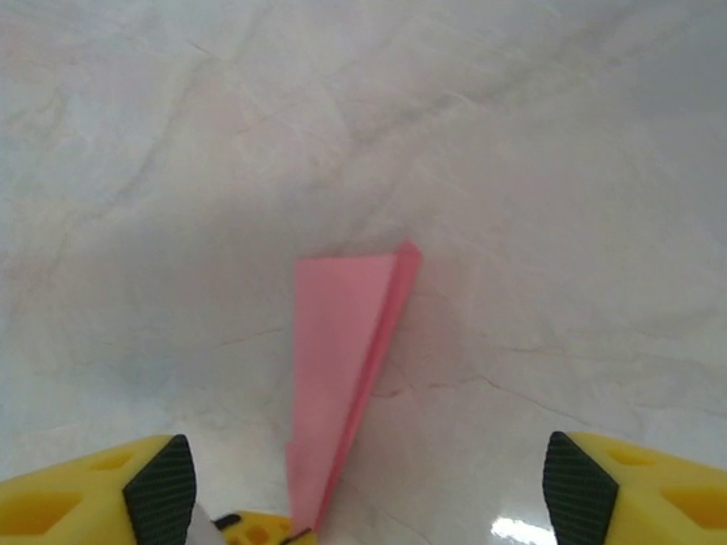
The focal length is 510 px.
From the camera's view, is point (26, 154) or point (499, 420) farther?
point (26, 154)

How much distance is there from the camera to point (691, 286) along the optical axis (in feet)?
0.558

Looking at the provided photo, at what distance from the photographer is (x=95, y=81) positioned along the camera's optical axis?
0.415 metres

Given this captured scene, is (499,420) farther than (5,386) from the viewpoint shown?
No

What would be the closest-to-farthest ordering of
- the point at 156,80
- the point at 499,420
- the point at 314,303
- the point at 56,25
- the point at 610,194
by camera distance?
the point at 610,194
the point at 499,420
the point at 314,303
the point at 156,80
the point at 56,25

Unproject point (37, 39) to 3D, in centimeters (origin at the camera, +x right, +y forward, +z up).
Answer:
(-31.7, 48.8, 22.6)

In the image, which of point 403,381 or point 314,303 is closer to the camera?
point 403,381

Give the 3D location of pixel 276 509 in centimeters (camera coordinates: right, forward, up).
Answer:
(-5.0, 29.3, -13.6)

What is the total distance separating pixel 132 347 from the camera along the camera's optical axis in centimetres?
38.7

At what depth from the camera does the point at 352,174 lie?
0.255 m

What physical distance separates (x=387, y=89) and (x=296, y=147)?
0.063m

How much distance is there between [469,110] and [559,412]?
12.8 centimetres

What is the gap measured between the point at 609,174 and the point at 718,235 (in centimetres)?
4.0

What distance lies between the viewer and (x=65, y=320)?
45.5cm

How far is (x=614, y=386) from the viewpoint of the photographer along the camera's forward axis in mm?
185

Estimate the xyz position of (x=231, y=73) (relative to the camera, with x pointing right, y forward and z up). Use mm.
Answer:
(-81, 310, 122)

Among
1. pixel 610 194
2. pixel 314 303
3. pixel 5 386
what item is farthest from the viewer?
pixel 5 386

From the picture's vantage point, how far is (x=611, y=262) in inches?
7.26

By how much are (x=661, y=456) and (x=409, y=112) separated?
0.618 ft

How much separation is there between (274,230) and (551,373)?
6.54 inches

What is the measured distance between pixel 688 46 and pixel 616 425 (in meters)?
0.133

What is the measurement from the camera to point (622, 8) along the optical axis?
0.180m

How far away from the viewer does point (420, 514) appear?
0.236 m
